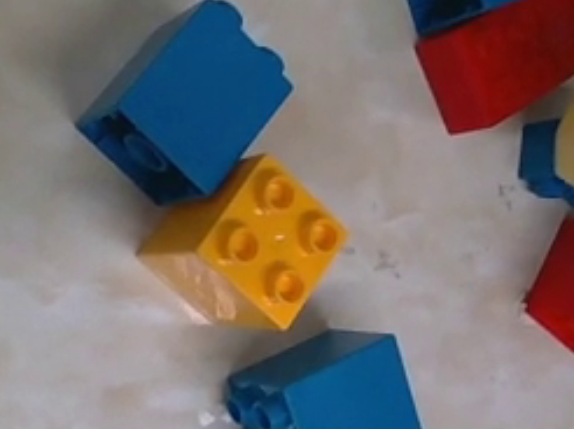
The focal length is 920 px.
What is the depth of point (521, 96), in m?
0.289
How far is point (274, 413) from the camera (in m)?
0.241
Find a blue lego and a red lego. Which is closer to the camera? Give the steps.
Blue lego: at (190, 101), depth: about 22.2 cm
Red lego: at (495, 64), depth: about 28.3 cm
Compare the depths: 22.2 < 28.3
Closer to the camera: blue lego
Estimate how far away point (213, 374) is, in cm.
26.2
